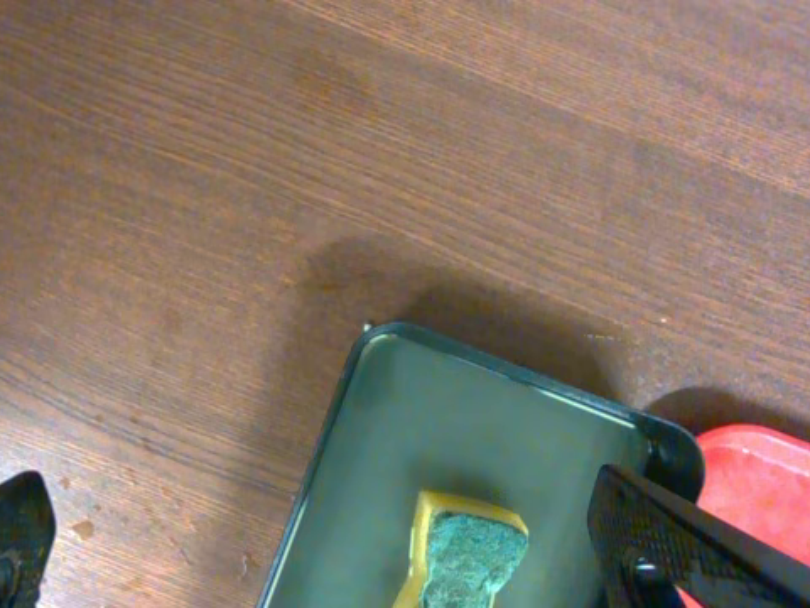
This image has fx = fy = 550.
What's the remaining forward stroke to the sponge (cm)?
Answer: That'd be 13.0cm.
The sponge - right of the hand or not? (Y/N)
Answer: Y
